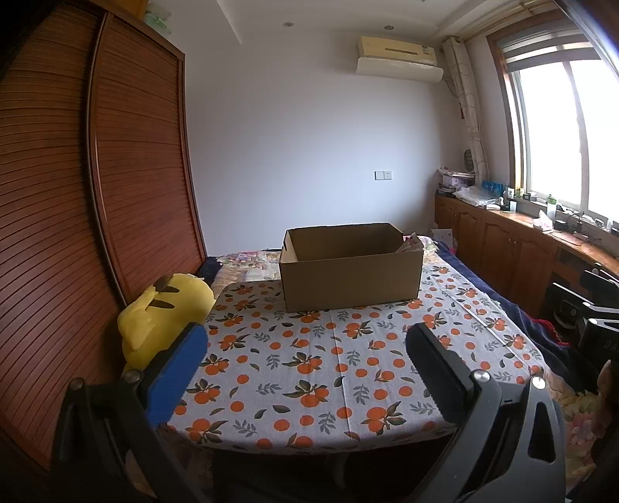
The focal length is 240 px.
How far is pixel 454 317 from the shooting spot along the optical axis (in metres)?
0.425

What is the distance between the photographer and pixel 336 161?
81.74 inches

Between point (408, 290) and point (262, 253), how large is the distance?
1164mm

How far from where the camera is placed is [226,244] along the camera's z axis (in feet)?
7.747

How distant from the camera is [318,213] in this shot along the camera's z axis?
226.3 cm

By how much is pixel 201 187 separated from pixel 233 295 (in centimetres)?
192.3

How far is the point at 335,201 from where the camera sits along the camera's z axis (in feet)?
7.281

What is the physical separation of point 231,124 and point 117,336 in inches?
79.68

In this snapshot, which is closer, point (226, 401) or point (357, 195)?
point (226, 401)

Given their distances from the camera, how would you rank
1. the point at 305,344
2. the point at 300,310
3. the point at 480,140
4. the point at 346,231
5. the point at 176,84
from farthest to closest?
1. the point at 480,140
2. the point at 176,84
3. the point at 346,231
4. the point at 300,310
5. the point at 305,344

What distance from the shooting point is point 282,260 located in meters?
0.481

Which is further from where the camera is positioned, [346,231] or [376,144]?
[376,144]

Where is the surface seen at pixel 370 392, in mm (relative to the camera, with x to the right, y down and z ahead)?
(92, 198, 299)

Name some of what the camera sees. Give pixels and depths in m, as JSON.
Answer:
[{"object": "cardboard box", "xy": [350, 267], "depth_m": 0.466}]

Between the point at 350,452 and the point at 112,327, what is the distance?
76.8 cm

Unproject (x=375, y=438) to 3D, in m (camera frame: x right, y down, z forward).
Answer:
(0.087, 0.230, 0.227)

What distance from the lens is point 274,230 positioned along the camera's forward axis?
2.318 metres

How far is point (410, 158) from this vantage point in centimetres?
205.2
